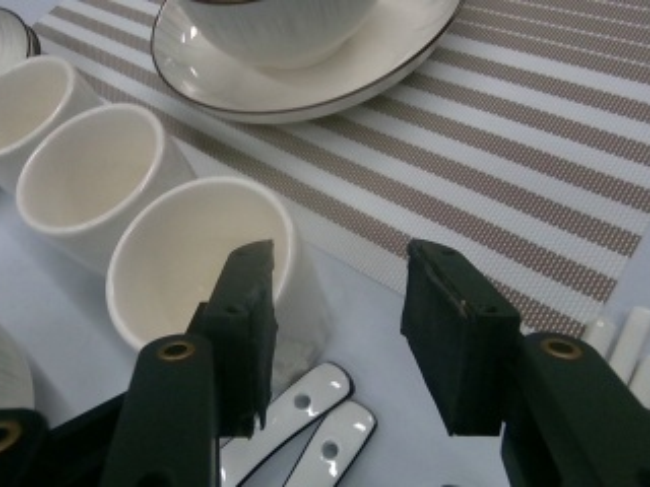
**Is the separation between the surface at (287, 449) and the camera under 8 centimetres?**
No.

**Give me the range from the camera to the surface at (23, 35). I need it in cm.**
28.5 centimetres.

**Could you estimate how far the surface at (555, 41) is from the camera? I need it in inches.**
9.4 inches.

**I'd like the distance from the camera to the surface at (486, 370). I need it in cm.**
7.4 centimetres.

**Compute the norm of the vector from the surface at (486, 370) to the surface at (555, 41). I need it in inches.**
9.0 inches.

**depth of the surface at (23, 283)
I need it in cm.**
22.8 centimetres.

